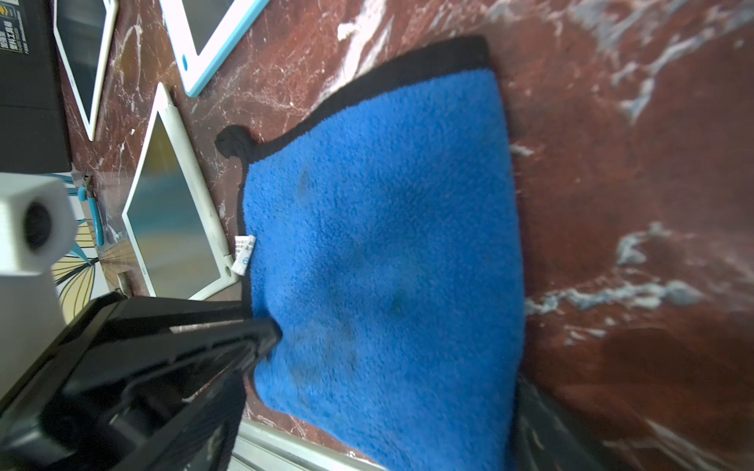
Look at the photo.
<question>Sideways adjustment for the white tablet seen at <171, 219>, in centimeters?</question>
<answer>About 19.4 cm to the left.</answer>
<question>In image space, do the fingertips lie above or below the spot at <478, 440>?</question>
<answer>In the picture, the fingertips are above the spot at <478, 440>.</answer>
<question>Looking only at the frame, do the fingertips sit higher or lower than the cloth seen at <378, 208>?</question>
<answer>In the frame, the fingertips appear lower than the cloth seen at <378, 208>.</answer>
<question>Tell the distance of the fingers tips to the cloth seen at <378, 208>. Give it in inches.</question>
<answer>roughly 2.3 in</answer>
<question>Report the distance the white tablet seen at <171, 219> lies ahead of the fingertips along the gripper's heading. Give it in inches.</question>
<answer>About 6.6 in along the axis.</answer>
